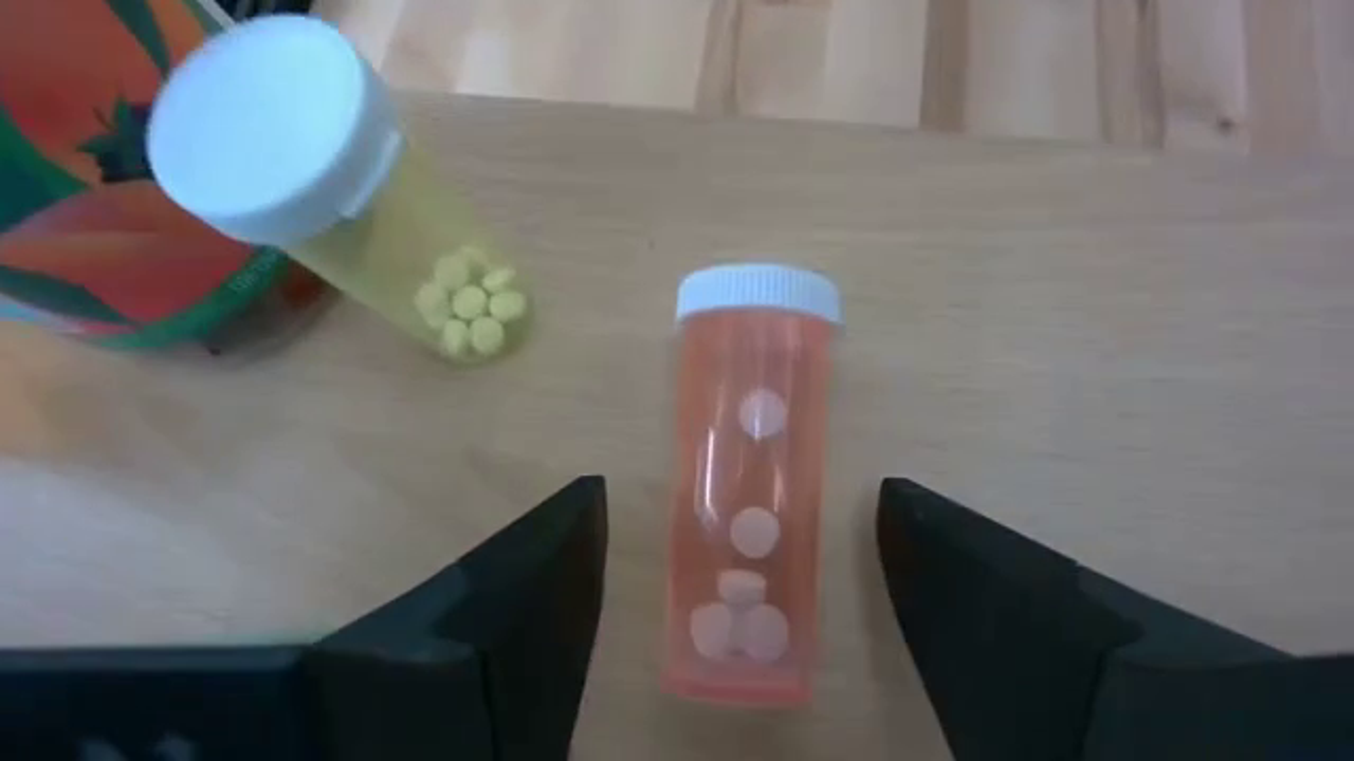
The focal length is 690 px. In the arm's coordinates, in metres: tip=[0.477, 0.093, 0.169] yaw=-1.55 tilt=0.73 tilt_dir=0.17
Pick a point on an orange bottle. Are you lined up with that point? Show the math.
Orange bottle: pixel (745, 630)
Spot straight below the gripper: (748, 513)
Offset right in the image ≈ 0.000 m
Offset up in the image ≈ -0.019 m
Image right, in the arm's axes = (cos(yaw), sin(yaw)) = (cos(-1.55), sin(-1.55)) = (0.021, -1.000)
Image up, in the arm's axes = (-sin(yaw), cos(yaw)) = (1.000, 0.021)
Move = offset right × image right + offset up × image up = 0.000 × (0.021, -1.000) + (-0.019) × (1.000, 0.021) = (-0.019, 0.000) m
New position = tip + move = (0.477, 0.093) + (-0.019, 0.000) = (0.458, 0.093) m
Distance to move = √((-0.019)² + 0.000²) = 0.019 m
Lined up (within 0.02 m)? 0.019 < 0.02, so yes
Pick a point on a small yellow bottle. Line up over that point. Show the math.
Small yellow bottle: pixel (284, 157)
Spot straight below the gripper: (748, 513)
Offset right in the image ≈ -0.044 m
Offset up in the image ≈ 0.027 m
Image right, in the arm's axes = (cos(yaw), sin(yaw)) = (cos(-1.55), sin(-1.55)) = (0.021, -1.000)
Image up, in the arm's axes = (-sin(yaw), cos(yaw)) = (1.000, 0.021)
Move = offset right × image right + offset up × image up = -0.044 × (0.021, -1.000) + 0.027 × (1.000, 0.021) = (0.026, 0.045) m
New position = tip + move = (0.477, 0.093) + (0.026, 0.045) = (0.503, 0.138) m
Distance to move = √(0.026² + 0.045²) = 0.052 m
Lined up to begin with (within 0.02 m)? 0.052 ≥ 0.02, so no
